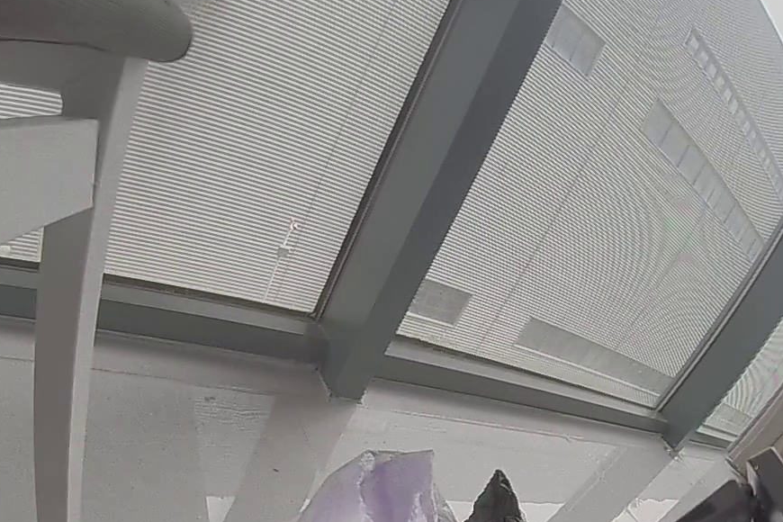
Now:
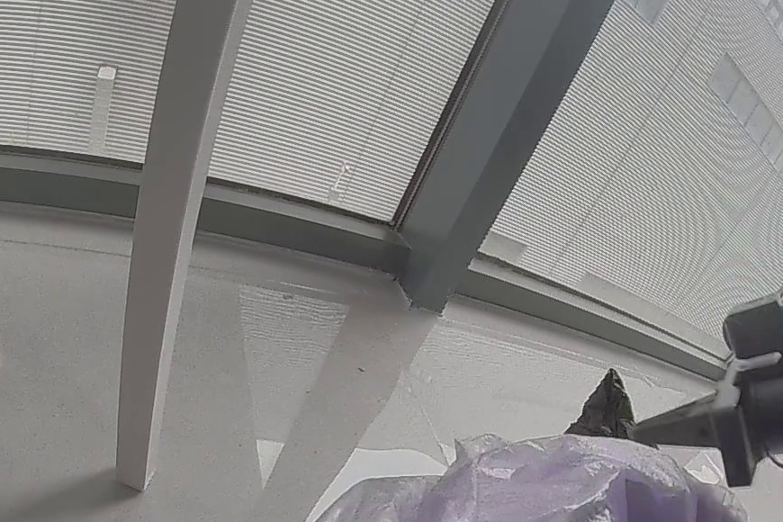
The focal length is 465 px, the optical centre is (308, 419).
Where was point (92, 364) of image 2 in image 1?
[22, 481]
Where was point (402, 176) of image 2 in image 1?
[323, 265]
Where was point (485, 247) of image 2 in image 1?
[404, 327]
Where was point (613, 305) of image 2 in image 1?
[537, 371]
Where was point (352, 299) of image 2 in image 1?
[273, 394]
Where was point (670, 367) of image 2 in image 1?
[597, 424]
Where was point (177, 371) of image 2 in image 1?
[101, 484]
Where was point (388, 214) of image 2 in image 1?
[310, 306]
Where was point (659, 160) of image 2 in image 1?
[573, 235]
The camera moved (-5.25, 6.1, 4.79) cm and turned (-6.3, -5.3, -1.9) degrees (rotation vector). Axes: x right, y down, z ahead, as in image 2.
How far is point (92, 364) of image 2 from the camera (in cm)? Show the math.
Same point in image 1: (22, 481)
Lens distortion: too large to triangulate
Estimated depth ≈ 44.0 cm
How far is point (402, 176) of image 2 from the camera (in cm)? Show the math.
Same point in image 1: (323, 265)
Lens distortion: too large to triangulate
Estimated depth ≈ 74.4 cm
